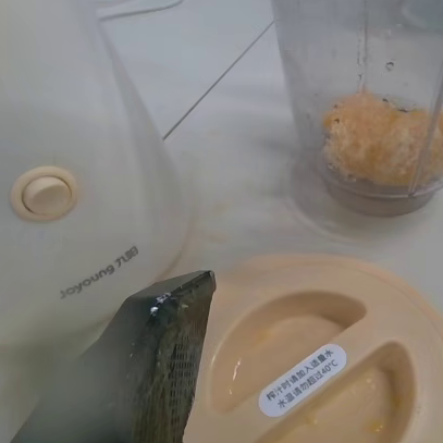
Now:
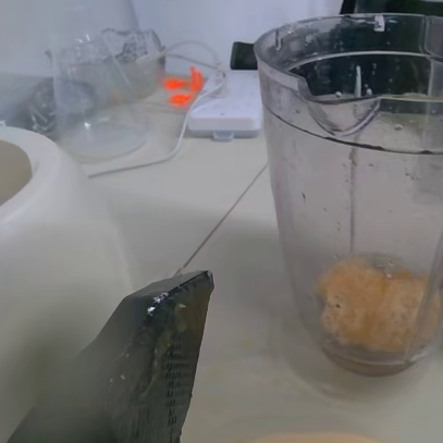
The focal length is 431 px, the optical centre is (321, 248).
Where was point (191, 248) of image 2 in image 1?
[199, 93]
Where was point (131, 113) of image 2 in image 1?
out of view
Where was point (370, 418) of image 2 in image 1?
[371, 253]
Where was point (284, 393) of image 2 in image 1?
[286, 227]
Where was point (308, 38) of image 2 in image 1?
out of view
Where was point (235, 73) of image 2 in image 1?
out of view
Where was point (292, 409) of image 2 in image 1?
[293, 242]
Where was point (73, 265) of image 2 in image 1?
[46, 40]
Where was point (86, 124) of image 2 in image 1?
out of view
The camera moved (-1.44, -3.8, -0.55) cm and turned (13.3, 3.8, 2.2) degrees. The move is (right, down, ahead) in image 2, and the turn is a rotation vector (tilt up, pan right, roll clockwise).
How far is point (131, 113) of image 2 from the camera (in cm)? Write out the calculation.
Same point in image 1: out of view, so can't triangulate
Depth by eye: about 53.6 cm
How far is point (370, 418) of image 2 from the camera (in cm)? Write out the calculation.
Same point in image 1: (371, 253)
Lens distortion: small
Corrected for the turn = (371, 253) rotated by (-13.3, -3.8, -2.2) degrees = (345, 353)
Parallax in y = 353 - 418 = -65 px
Pixels from centre = 353 - 248 = 105 px
Depth = (focal length * move down - pixels from centre * move ahead) / parallax = (431 * (-3.8) - 105 * (-0.55)) / (-65) = (-1637.8 - (-57.75)) / (-65) = -1580.05 / (-65) = 24.3 cm
